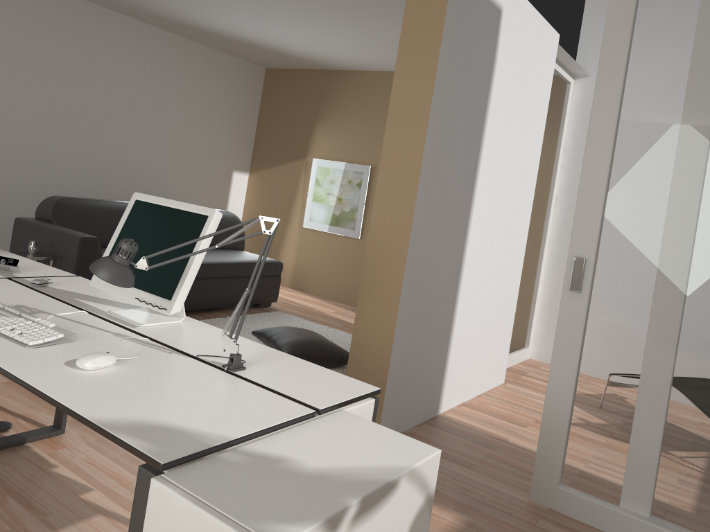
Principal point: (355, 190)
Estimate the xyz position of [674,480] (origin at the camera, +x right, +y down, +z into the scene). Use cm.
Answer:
(130, 118, 249)

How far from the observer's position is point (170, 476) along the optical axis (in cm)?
116

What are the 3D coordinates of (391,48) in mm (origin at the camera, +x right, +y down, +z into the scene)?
(338, -1323, 5662)

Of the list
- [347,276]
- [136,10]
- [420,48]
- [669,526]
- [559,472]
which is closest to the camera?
[669,526]

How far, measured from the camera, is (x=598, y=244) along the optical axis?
2.73m

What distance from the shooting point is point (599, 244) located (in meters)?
2.73

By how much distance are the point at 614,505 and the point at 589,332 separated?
2.37ft

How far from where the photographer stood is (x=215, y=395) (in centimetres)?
156

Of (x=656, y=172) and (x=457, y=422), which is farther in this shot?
(x=457, y=422)

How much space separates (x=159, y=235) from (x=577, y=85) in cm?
449

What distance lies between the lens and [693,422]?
2468mm

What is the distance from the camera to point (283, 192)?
7.41 m

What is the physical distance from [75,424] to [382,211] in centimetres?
177

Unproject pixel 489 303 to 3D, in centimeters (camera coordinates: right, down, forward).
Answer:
(92, 77, 416)

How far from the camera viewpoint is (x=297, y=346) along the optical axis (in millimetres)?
4048

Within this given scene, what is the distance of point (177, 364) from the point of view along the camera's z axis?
1.75 meters

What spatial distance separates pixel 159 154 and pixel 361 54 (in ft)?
8.00

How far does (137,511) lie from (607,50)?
2.55m

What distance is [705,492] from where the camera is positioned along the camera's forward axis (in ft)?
7.95

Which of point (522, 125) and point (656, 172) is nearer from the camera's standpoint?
point (656, 172)

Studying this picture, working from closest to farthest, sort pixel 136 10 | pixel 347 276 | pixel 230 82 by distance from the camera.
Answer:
pixel 136 10 < pixel 347 276 < pixel 230 82

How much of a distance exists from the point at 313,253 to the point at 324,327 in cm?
179

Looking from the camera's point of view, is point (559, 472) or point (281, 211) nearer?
point (559, 472)
